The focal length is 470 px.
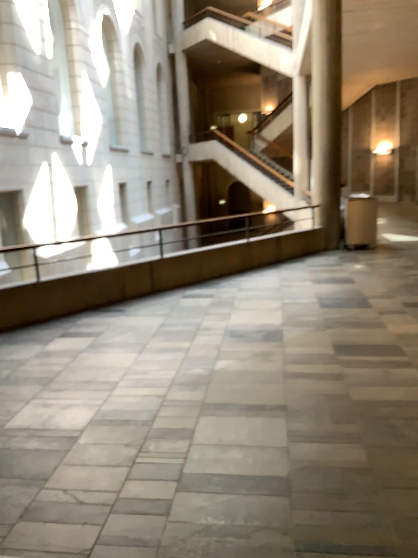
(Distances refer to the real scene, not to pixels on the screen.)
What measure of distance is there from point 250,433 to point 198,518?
796 mm

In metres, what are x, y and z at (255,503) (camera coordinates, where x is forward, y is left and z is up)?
(2.35, -0.23, -1.16)

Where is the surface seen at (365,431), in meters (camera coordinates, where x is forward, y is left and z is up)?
(2.92, -0.98, -0.99)

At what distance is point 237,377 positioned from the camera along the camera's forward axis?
12.5 feet

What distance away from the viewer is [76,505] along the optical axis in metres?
2.40

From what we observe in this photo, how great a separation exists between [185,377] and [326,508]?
1.77 meters

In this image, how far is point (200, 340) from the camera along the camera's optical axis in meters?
4.70

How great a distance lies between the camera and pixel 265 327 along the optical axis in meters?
4.98

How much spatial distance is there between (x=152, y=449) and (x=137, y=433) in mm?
221

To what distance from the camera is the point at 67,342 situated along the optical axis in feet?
15.8

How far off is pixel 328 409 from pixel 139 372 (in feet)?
5.32

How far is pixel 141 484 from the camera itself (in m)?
2.55

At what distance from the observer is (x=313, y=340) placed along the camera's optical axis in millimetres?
4523

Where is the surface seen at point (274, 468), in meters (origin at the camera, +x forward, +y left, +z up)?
(2.62, -0.37, -1.09)

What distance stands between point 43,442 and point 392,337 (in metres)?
3.23

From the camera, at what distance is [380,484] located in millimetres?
2439

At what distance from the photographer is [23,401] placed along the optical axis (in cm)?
356
